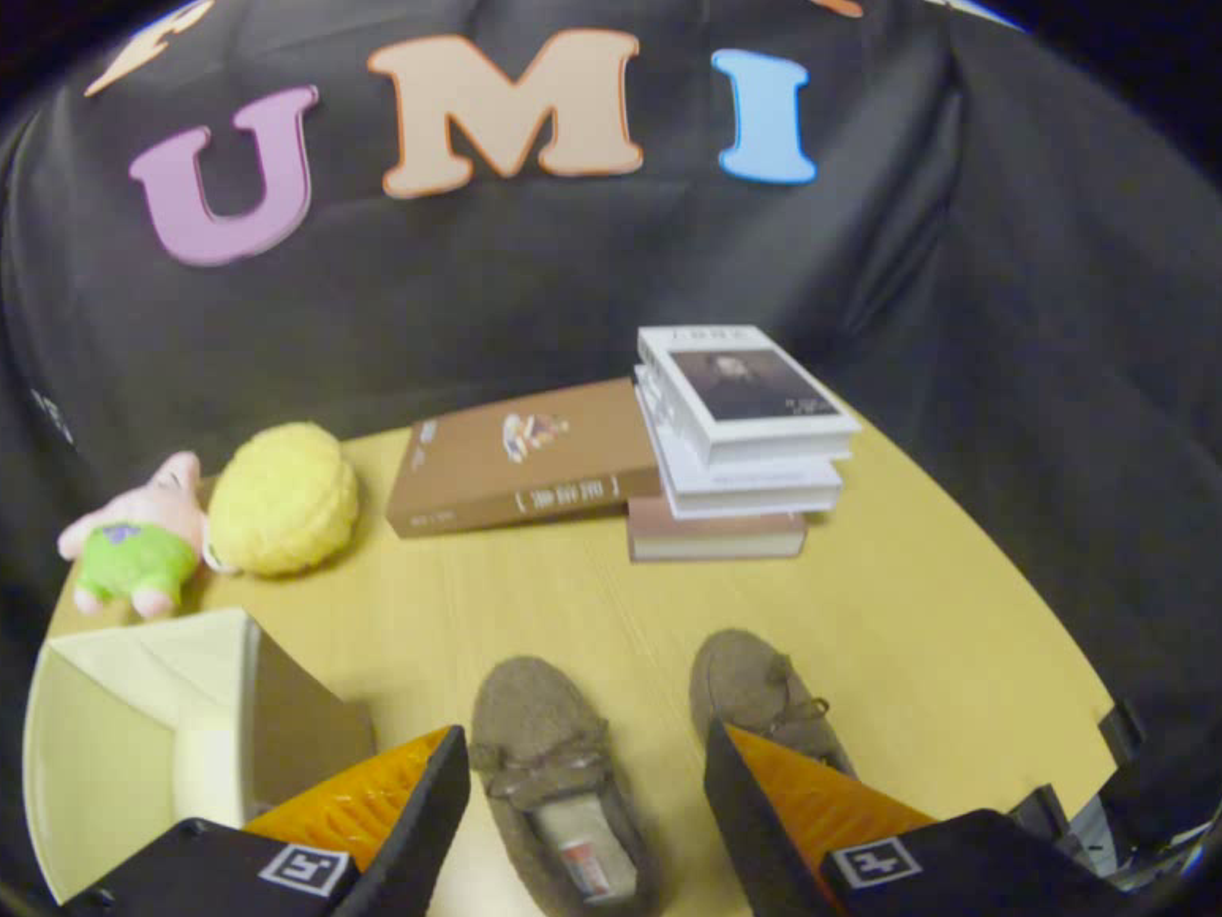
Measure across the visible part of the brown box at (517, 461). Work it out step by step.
Physical size ≈ 26.3 cm
Edges: (394, 486), (647, 436)
Size in the image = sqrt((647 - 394)^2 + (486 - 436)^2) = 258 px
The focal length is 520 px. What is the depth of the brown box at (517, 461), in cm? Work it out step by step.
Distance from the camera = focal length * physical size / size in the image = 520 * 26.3 / 258 = 53.0 cm
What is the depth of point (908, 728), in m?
0.320
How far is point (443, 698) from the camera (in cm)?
36.7
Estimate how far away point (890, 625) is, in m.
0.396
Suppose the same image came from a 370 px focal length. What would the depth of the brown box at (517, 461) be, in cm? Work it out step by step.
Distance from the camera = focal length * physical size / size in the image = 370 * 26.3 / 258 = 37.7 cm
